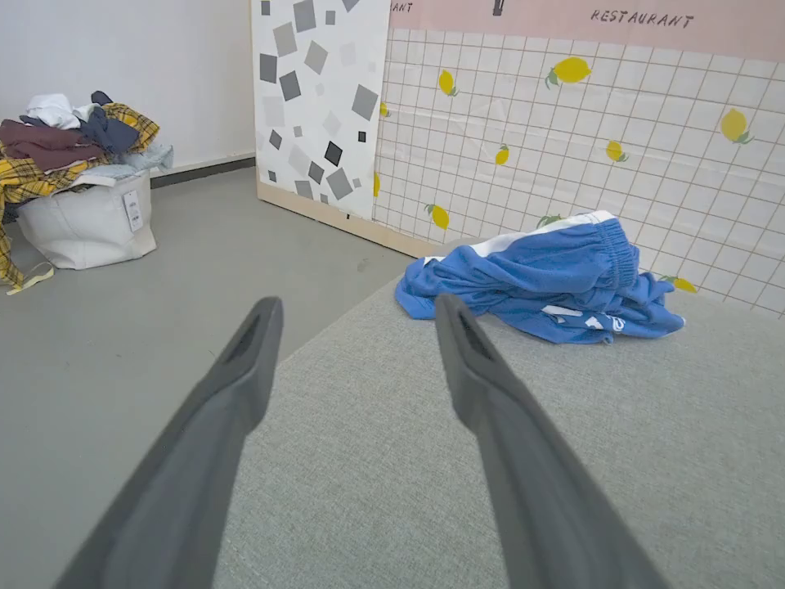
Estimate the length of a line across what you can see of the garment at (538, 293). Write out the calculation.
Physical size ≈ 9.4 cm
Endpoints: (532, 232), (543, 339)
Size in the image = √((543 − 532)² + (339 − 232)²) = 108 px
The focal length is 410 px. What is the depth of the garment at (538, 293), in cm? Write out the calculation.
Distance from the camera = focal length × physical size ÷ size in the image = 410 × 9.4 ÷ 108 = 35.7 cm
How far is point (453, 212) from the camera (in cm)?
113.9
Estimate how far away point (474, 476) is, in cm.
24.4
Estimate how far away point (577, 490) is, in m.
0.068
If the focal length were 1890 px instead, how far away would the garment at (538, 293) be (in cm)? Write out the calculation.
Distance from the camera = focal length × physical size ÷ size in the image = 1890 × 9.4 ÷ 108 = 164.5 cm
